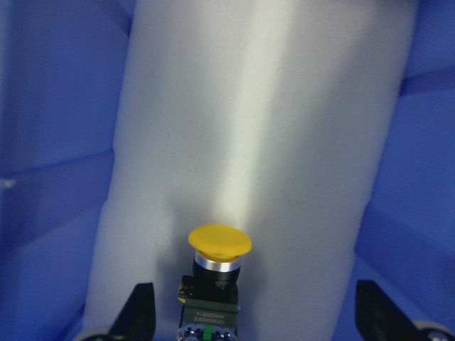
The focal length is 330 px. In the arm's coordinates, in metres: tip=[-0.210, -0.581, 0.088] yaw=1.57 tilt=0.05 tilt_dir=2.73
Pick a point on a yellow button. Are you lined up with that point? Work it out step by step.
Yellow button: pixel (222, 243)
Spot straight below the gripper: (247, 260)
Gap right in the picture ~ -0.015 m
Gap up in the picture ~ 0.011 m
Picture right, in the arm's axes = (cos(yaw), sin(yaw)) = (cos(1.57), sin(1.57)) = (0.001, 1.000)
Picture up, in the arm's axes = (-sin(yaw), cos(yaw)) = (-1.000, 0.001)
Move = gap right * picture right + gap up * picture up = -0.015 * (0.001, 1.000) + 0.011 * (-1.000, 0.001) = (-0.011, -0.015) m
Goal = tip + move = (-0.210, -0.581) + (-0.011, -0.015) = (-0.221, -0.596) m
Length of the move = sqrt((-0.011)**2 + (-0.015)**2) = 0.019 m
Lined up (within 0.02 m)? 0.019 < 0.02, so yes
